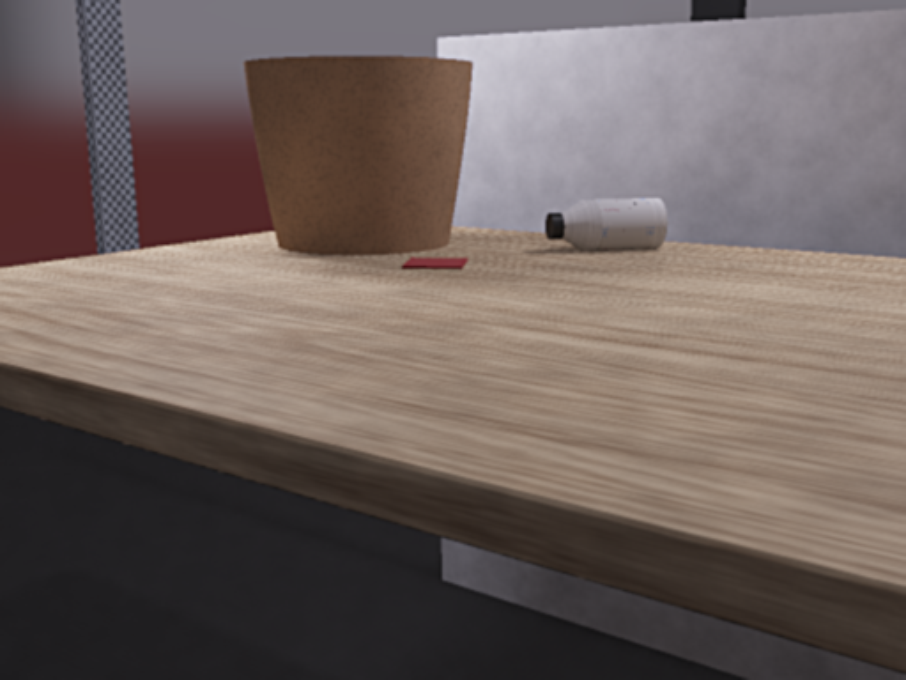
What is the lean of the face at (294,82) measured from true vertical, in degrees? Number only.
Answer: 5
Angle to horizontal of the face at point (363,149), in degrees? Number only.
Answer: 82
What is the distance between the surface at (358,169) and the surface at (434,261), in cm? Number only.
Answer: 13.0
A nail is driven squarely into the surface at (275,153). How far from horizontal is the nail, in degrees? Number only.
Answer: 9
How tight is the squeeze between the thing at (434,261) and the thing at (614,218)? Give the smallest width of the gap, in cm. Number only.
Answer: 10.7
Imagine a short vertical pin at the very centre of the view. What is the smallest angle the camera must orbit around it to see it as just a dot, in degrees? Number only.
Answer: 77
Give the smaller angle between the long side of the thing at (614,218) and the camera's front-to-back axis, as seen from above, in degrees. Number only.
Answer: 78
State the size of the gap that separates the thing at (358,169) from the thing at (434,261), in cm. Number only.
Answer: 4.8
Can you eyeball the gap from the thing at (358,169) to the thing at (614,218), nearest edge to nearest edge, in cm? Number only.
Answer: 11.0
